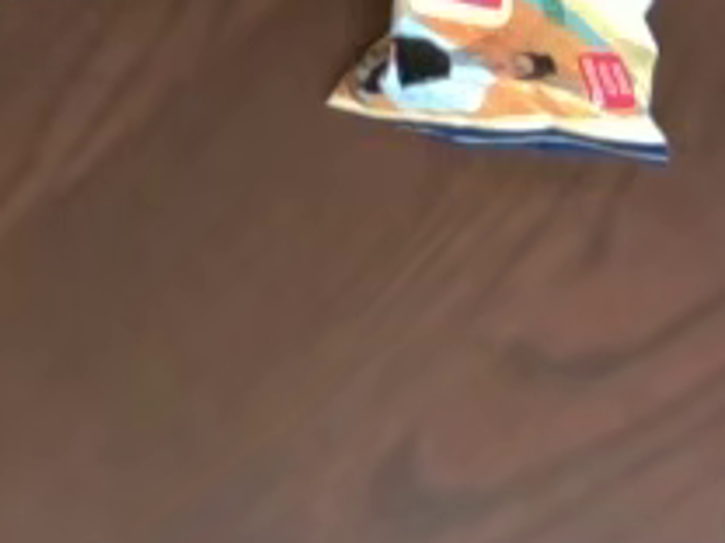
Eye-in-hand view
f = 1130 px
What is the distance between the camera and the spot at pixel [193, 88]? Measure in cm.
I'd say 51.2 centimeters.
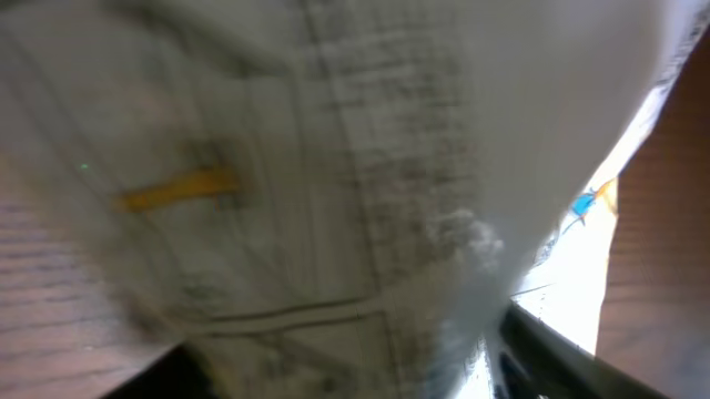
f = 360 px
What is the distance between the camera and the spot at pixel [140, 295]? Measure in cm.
I'd say 8.5 centimeters.
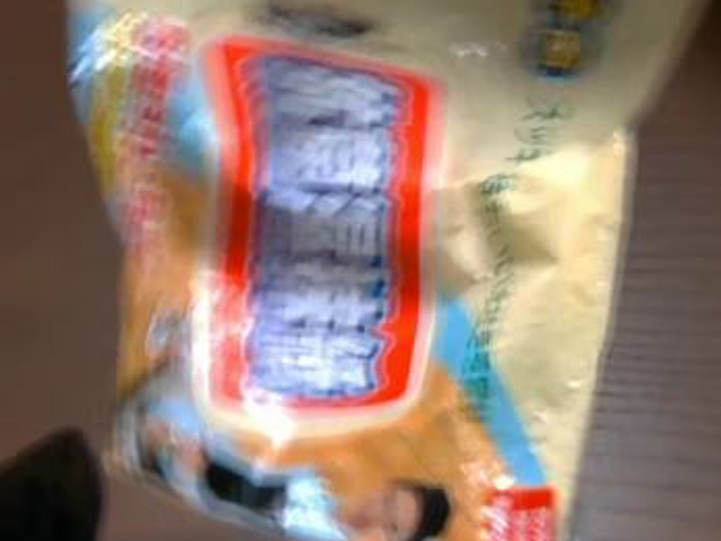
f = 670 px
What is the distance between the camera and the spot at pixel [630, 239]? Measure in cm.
I'd say 15.8 centimeters.
